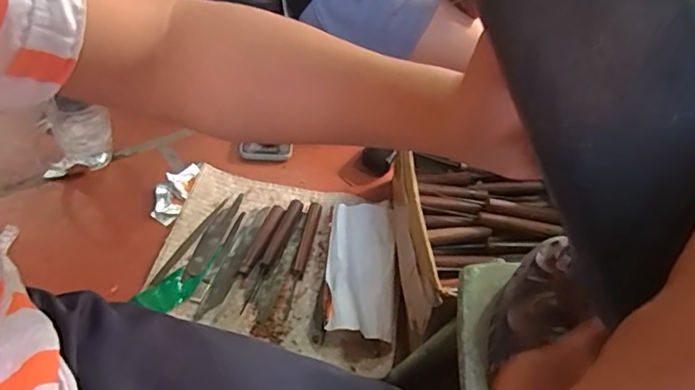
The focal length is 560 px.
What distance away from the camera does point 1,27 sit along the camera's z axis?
24.1 centimetres

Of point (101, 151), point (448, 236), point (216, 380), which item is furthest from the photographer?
point (101, 151)

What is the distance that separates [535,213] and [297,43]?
1.621 feet

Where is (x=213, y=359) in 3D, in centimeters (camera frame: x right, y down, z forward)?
(-9.0, 11.0, 37.1)

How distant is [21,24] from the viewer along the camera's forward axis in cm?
24.6

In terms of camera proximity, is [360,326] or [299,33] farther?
[360,326]

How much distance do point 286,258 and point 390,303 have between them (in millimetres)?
145

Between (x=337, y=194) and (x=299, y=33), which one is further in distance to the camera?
(x=337, y=194)

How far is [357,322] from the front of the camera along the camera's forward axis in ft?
2.045

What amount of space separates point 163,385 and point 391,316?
13.51 inches

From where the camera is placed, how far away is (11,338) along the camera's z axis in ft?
0.955

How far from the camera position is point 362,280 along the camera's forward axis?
0.668 meters

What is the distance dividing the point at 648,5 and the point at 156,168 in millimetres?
790

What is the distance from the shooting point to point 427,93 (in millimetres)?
236

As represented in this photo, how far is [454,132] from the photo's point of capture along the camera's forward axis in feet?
0.737

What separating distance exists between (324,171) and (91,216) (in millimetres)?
325

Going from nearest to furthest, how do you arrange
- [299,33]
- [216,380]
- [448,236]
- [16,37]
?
1. [16,37]
2. [299,33]
3. [216,380]
4. [448,236]

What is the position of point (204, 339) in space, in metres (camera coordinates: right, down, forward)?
(-0.099, 0.100, 0.384)

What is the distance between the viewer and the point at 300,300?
2.181 feet

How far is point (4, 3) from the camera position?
0.779ft

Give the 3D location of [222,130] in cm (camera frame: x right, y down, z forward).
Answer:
(-7.4, -3.8, 32.7)

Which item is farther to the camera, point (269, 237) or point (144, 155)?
point (144, 155)

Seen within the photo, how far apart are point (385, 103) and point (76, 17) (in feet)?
0.505
